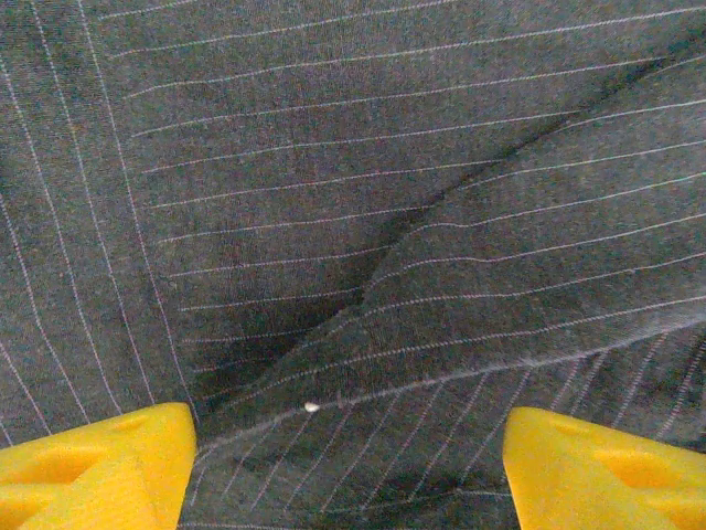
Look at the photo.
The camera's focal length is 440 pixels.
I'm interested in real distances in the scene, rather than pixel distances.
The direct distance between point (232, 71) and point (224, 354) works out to 92mm.
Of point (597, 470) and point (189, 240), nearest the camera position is point (597, 470).
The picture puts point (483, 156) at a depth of 136mm.
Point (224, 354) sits 150mm from the camera.
